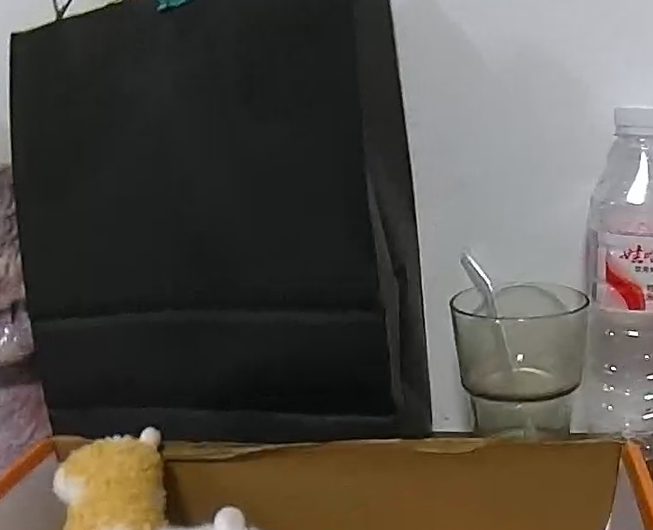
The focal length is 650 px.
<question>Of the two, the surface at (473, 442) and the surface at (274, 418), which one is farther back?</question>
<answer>surface at (274, 418)</answer>
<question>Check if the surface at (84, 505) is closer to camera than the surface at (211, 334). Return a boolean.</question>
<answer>True</answer>
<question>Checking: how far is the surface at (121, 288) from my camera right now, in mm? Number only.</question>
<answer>399</answer>
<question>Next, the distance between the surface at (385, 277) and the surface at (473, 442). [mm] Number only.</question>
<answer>98</answer>
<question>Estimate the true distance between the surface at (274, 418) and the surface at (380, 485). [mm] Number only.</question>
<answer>94</answer>
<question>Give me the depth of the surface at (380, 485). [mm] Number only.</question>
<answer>307</answer>
